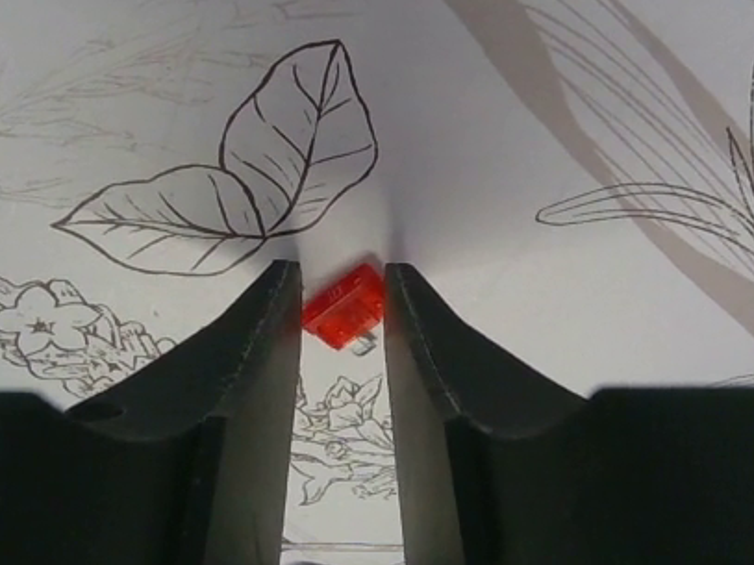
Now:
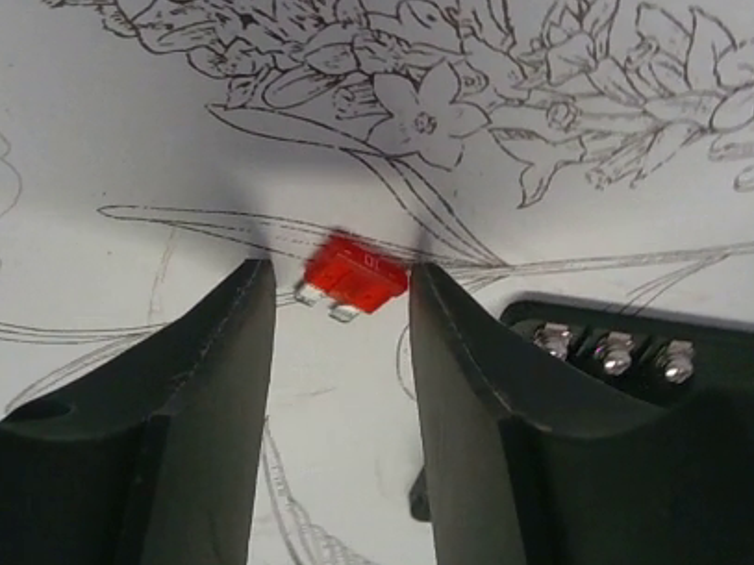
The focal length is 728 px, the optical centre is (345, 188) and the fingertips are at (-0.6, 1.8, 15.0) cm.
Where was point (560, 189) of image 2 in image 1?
[333, 496]
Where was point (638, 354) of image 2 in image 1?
out of view
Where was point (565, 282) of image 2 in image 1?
[333, 558]
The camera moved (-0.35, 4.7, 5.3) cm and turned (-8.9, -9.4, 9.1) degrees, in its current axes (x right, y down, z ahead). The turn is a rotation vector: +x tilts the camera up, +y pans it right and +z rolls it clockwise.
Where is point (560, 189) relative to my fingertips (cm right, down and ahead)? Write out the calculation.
Match in image 1: (333, 496)
Lens distortion: small
Corrected for the turn = (333, 496) rotated by (8.9, 9.4, -9.1) degrees = (489, 363)
Disparity in y = 363 - 189 = 174 px
Pixels from centre = 363 - 188 = 175 px
Depth = (focal length * move down - pixels from centre * move ahead) / disparity = (728 * 4.7 - 175 * 5.3) / 174 = (3421.6 - 927.5) / 174 = 2494.1 / 174 = 14.3 cm
Right of the camera = (x - centre x) * depth / focal length = (560 - 345) * 14.3 / 728 = 4.2 cm
Down from the camera = (y - centre y) * depth / focal length = (189 - 188) * 14.3 / 728 = 0.0 cm
Offset = (right, down, depth) - fingertips = (4.2, 0.0, 14.3) - (-0.6, 1.8, 15.0) = (4.8, -1.8, -0.7) cm
Between the fingers? maybe
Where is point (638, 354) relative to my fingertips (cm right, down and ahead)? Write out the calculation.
Match in image 1: out of view, so can't triangulate
Estimated depth: about 16.2 cm
Right of the camera = (x - centre x) * depth / focal length = (638 - 345) * 16.2 / 728 = 6.5 cm
Down from the camera = (y - centre y) * depth / focal length = (354 - 188) * 16.2 / 728 = 3.7 cm
Offset = (right, down, depth) - fingertips = (6.5, 3.7, 16.2) - (-0.6, 1.8, 15.0) = (7.1, 1.9, 1.2) cm
Between the fingers? no
